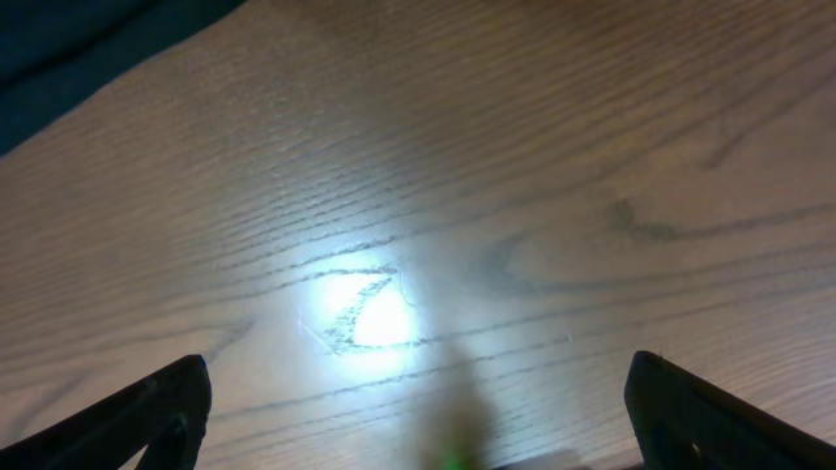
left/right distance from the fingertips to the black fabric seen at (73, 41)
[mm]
Left 153 mm.
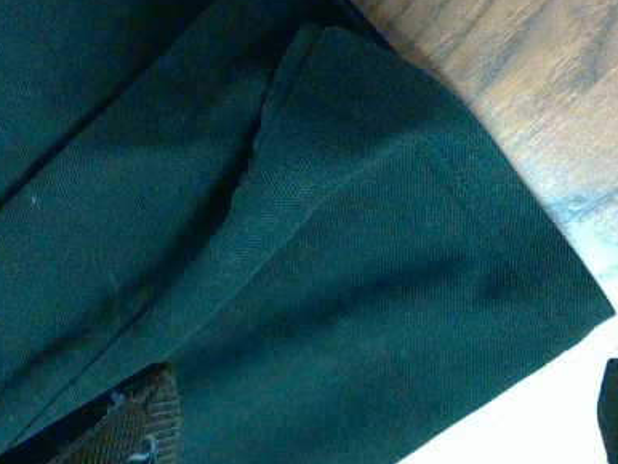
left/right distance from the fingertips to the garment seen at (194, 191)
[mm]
Left 57 mm.
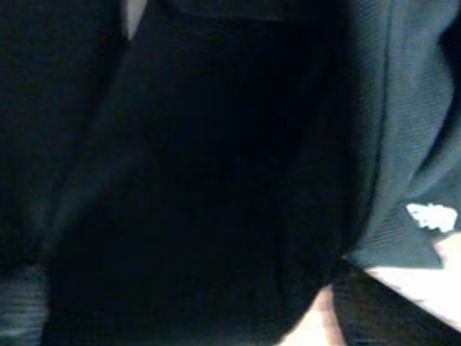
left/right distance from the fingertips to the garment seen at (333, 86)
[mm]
Right 40 mm.
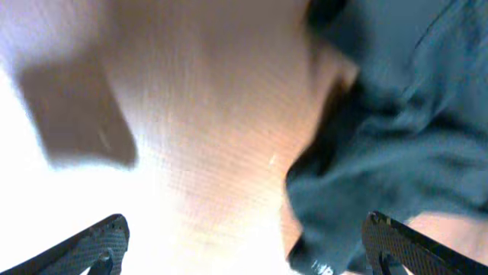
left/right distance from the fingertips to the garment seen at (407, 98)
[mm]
Right 118 mm.
